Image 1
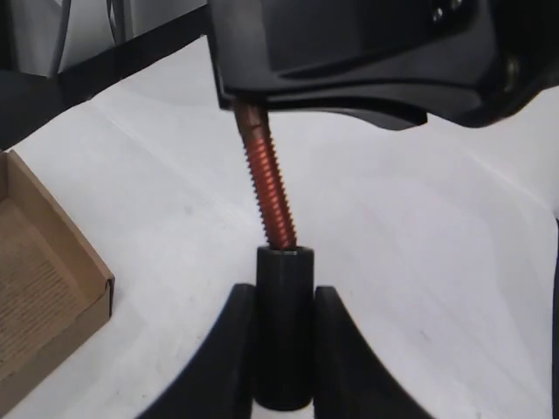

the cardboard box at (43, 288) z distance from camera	11.5 inches
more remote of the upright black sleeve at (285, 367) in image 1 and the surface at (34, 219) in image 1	The surface at (34, 219) in image 1
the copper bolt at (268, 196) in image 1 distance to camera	4.3 inches
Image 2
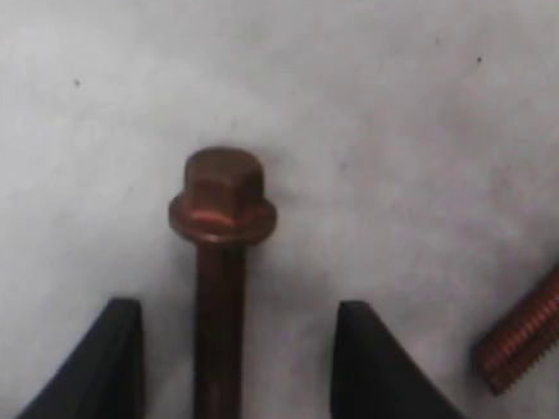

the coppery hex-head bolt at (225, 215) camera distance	4.0 inches
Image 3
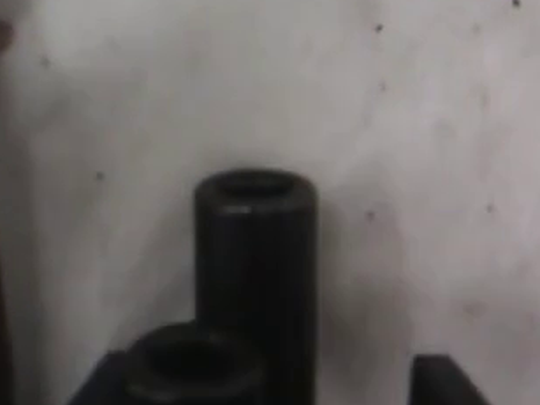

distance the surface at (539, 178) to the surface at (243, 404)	2.4 inches
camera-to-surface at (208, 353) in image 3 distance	3.9 inches
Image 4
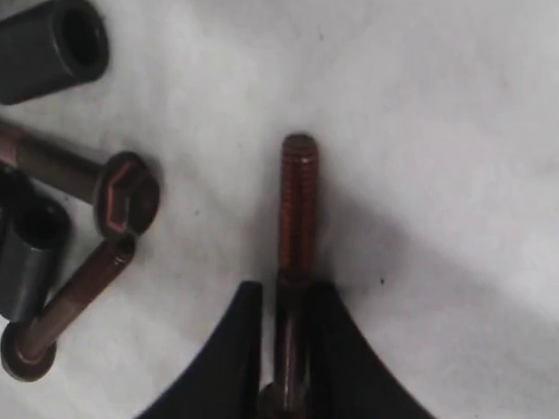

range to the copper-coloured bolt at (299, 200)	4.0 inches
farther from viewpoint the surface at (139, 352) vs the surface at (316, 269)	The surface at (139, 352)
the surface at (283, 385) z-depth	4.5 inches
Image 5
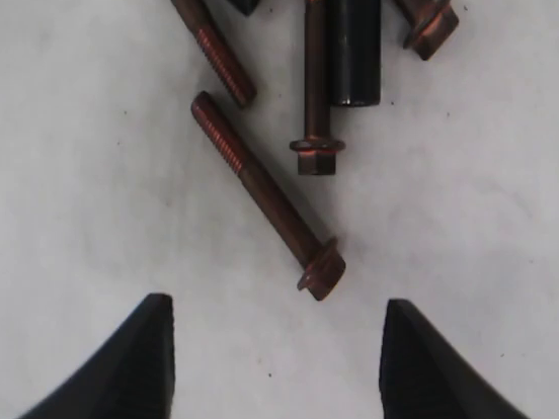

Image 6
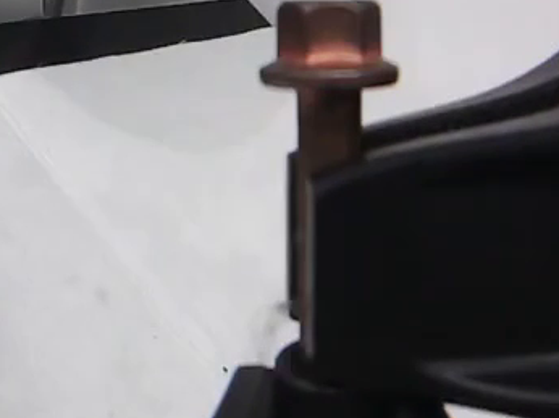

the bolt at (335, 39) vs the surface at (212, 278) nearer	The bolt at (335, 39)
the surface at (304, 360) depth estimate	4.0 inches
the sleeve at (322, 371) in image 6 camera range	3.9 inches
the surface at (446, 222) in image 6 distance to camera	3.7 inches
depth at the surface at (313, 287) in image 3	4.5 inches
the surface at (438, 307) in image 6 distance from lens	3.8 inches
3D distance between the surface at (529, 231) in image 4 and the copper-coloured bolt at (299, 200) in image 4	1.9 inches
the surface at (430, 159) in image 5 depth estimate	7.0 inches
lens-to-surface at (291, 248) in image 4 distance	4.1 inches
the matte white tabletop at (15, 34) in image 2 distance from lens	4.0 inches
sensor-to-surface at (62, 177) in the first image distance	13.9 inches
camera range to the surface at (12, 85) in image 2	4.1 inches
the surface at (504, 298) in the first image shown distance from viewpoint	15.1 inches
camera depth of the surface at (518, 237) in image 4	3.8 inches
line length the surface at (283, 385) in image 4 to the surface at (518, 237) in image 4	2.6 inches
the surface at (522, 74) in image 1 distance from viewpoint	4.2 inches
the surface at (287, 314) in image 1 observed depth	4.2 inches
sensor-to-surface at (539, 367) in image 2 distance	4.9 inches
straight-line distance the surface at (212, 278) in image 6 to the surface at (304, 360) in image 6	13.5 inches
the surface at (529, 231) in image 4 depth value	3.7 inches
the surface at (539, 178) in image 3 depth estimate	5.1 inches
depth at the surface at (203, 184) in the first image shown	15.2 inches
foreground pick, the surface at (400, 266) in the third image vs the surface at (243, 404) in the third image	The surface at (243, 404) in the third image
